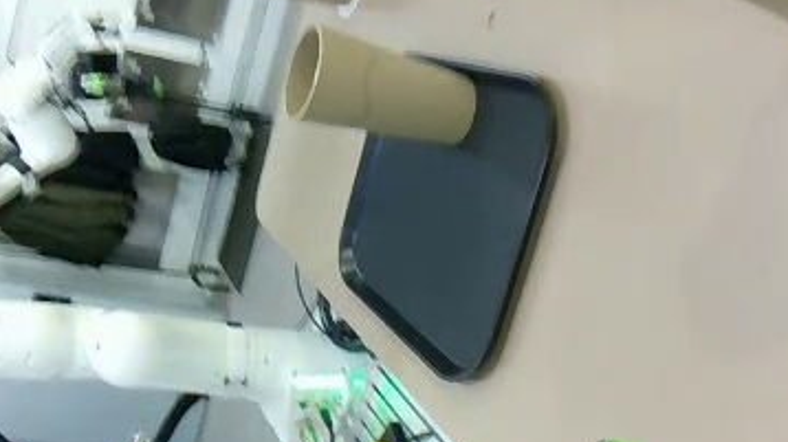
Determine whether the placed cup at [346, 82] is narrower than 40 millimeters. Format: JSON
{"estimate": false}
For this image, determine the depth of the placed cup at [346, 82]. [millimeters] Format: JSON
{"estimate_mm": 641}
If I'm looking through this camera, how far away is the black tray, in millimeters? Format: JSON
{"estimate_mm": 735}
